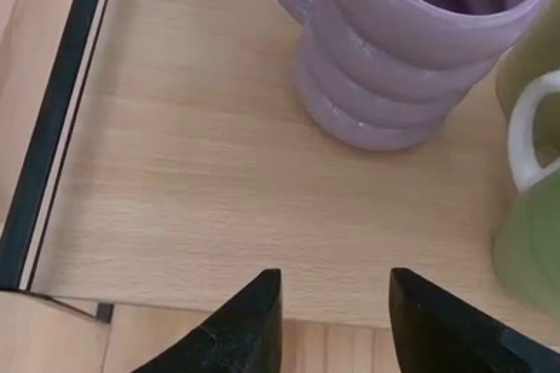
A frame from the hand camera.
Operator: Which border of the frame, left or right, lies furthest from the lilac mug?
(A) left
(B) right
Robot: A
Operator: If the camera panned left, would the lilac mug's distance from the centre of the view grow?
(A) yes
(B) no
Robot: A
